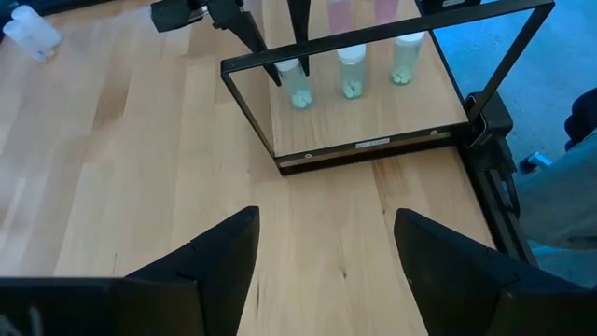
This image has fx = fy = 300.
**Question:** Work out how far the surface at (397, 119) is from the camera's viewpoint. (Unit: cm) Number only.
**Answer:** 31.1

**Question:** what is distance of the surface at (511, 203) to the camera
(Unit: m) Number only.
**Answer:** 0.295

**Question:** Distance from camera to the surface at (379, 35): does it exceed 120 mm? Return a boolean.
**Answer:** True

